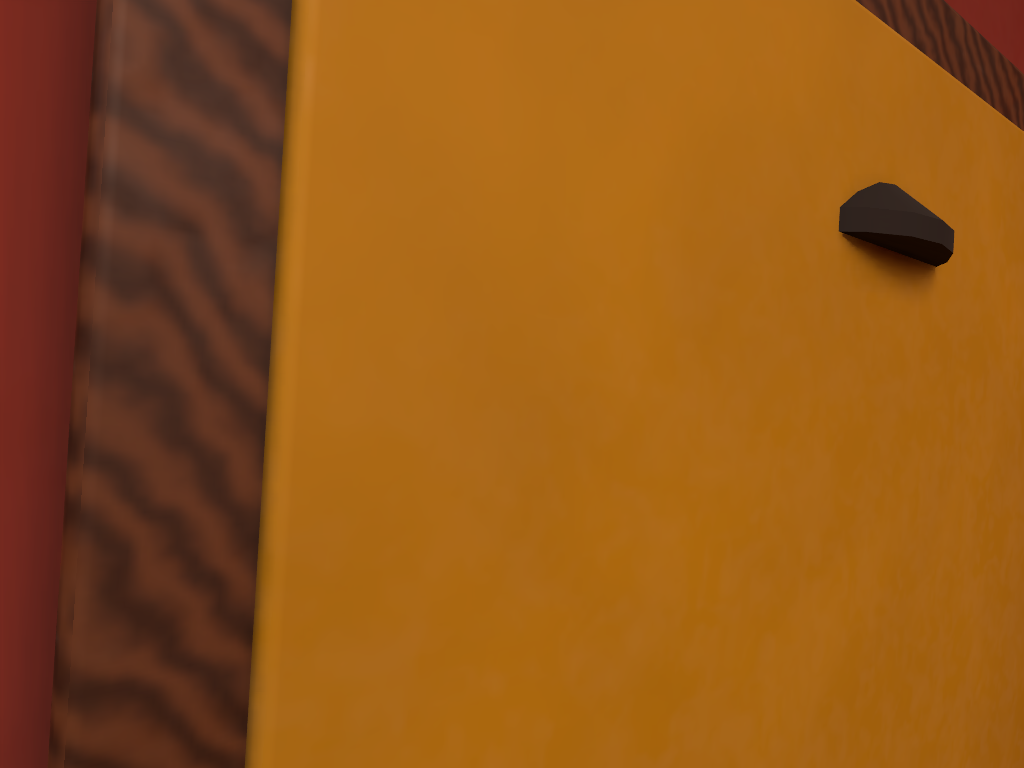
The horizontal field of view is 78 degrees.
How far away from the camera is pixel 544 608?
355 millimetres

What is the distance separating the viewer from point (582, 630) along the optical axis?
1.219ft

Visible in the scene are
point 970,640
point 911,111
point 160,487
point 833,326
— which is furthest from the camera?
point 970,640

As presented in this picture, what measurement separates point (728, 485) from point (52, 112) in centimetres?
43.2

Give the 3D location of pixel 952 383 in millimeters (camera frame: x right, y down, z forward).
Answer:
(453, -1, 653)

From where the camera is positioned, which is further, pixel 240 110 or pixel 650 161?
pixel 650 161

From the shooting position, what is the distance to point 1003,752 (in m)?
0.763

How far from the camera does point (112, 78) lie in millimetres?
242

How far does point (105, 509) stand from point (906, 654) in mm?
682

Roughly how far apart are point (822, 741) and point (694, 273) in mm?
408

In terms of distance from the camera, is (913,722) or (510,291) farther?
(913,722)

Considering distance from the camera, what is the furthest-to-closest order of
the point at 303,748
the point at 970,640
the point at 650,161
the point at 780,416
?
the point at 970,640
the point at 780,416
the point at 650,161
the point at 303,748

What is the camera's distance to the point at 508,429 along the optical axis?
1.108ft

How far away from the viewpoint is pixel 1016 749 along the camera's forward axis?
0.788 m

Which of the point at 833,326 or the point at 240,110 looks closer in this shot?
the point at 240,110

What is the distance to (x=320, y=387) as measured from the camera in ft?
0.917

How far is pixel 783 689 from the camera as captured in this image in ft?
1.614

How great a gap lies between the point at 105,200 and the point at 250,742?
0.754ft

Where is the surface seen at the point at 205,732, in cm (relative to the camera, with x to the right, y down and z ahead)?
(-12.8, 14.6, 26.6)

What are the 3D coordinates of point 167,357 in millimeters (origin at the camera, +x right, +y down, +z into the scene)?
(-138, -11, 254)

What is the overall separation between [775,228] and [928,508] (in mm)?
360

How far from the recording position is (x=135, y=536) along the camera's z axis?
9.82 inches

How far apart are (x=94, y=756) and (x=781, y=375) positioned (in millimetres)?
458
